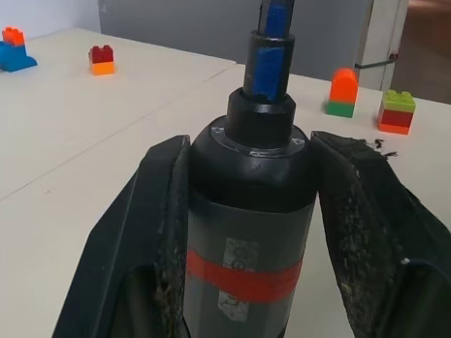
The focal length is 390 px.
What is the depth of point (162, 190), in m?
0.07
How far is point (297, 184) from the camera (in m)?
0.09
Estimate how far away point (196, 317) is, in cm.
10.5
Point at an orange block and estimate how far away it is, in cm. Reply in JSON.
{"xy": [345, 85], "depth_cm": 46.7}
